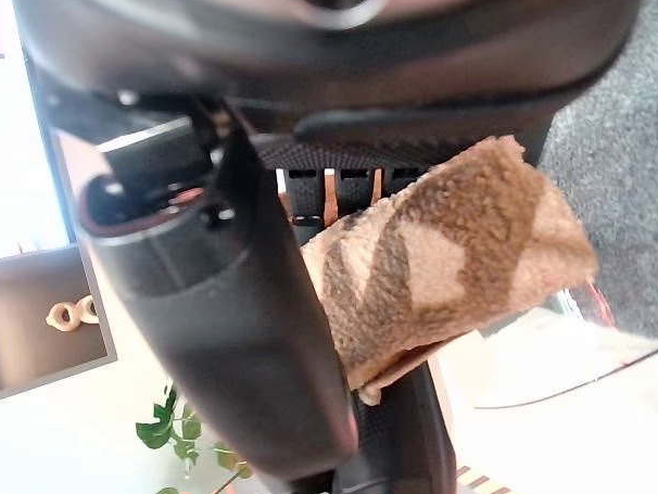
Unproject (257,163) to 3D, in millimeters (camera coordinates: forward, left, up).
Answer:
(64, 14, 16)

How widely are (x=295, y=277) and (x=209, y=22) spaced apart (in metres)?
0.047

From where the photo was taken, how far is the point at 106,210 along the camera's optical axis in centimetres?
5.5

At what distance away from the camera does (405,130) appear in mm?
57

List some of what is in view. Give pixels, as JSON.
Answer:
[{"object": "cloth", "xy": [455, 261]}]

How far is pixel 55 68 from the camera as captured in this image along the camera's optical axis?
0.047 metres

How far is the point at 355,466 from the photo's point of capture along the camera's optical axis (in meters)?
0.154

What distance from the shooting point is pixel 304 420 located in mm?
85

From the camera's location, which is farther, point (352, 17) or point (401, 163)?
point (401, 163)

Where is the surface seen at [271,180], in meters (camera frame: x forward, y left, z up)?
(0.070, 0.012, 0.014)

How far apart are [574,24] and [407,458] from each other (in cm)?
17.3

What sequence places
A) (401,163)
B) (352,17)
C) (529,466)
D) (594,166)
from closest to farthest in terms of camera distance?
(352,17) → (401,163) → (594,166) → (529,466)

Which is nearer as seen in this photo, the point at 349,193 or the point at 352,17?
the point at 352,17

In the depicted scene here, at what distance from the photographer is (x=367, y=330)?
0.343ft

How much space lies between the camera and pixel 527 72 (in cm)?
4.9

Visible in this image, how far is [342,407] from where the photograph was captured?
0.096 m

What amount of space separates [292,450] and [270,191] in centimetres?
7.1

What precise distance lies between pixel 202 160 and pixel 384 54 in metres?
0.033
